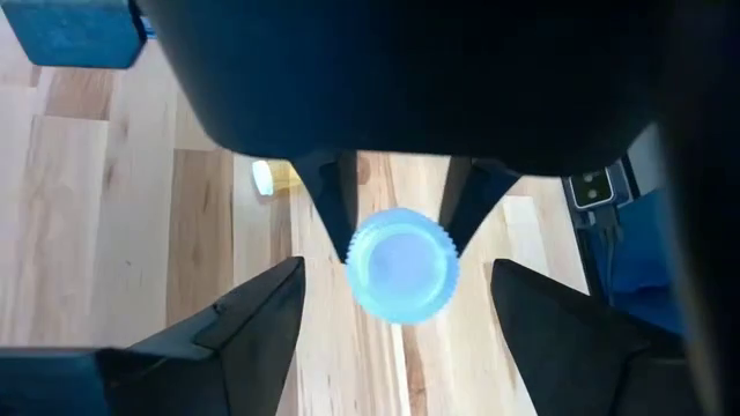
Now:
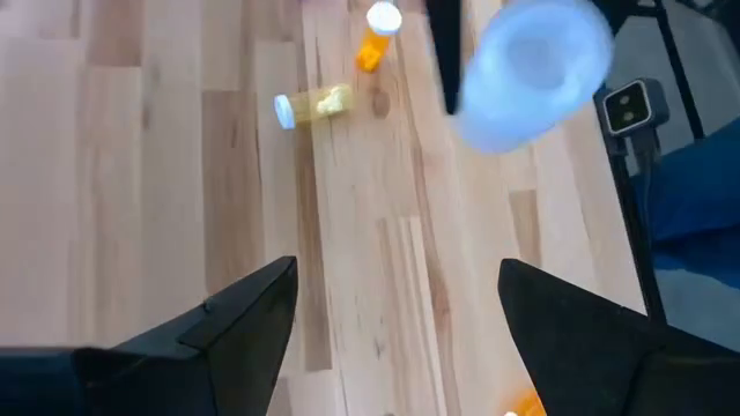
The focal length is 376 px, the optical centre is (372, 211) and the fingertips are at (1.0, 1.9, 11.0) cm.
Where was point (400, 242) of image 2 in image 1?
[380, 336]
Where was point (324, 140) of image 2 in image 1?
[302, 205]
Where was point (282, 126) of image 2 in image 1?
[260, 192]
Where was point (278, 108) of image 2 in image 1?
[256, 174]
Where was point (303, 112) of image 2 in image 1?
[283, 180]
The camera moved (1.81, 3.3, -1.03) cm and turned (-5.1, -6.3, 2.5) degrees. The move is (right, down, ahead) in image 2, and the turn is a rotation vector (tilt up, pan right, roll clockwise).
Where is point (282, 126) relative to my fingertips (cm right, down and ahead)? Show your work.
Same point in image 1: (260, 192)
Lens distortion: small
Without the rotation = (260, 192) rotated by (5.1, 6.3, -2.5) degrees = (302, 163)
Shift in y = 163 − 126 = 37 px
Pixels from centre = 163 − 211 = -48 px
Depth = (focal length × move down − pixels from centre × move ahead) / shift = (376 × 3.3 − (-48) × (-1.03)) / 37 = (1240.8 − 49.44) / 37 = 1191.36 / 37 = 32.2 cm
Right of the camera = (x − centre x) × depth / focal length = (282 − 372) × 32.2 / 376 = -7.7 cm
Down from the camera = (y − centre y) × depth / focal length = (126 − 211) × 32.2 / 376 = -7.3 cm
From the fingertips = (right, down, depth) − fingertips = (-7.7, -7.3, 32.2) − (1.0, 1.9, 11.0) = (-8.7, -9.2, 21.2) cm
Is that point where the fingertips would close? no
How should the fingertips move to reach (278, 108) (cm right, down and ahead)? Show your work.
Same point in image 1: (256, 174)
Lens distortion: small
Without the rotation = (256, 174) rotated by (5.1, 6.3, -2.5) degrees = (297, 145)
Shift in y = 145 − 108 = 37 px
Pixels from centre = 145 − 211 = -66 px
Depth = (focal length × move down − pixels from centre × move ahead) / shift = (376 × 3.3 − (-66) × (-1.03)) / 37 = (1240.8 − 67.98) / 37 = 1172.82 / 37 = 31.7 cm
Right of the camera = (x − centre x) × depth / focal length = (278 − 372) × 31.7 / 376 = -7.9 cm
Down from the camera = (y − centre y) × depth / focal length = (108 − 211) × 31.7 / 376 = -8.7 cm
From the fingertips = (right, down, depth) − fingertips = (-7.9, -8.7, 31.7) − (1.0, 1.9, 11.0) = (-8.9, -10.6, 20.7) cm
Is that point where the fingertips would close? no
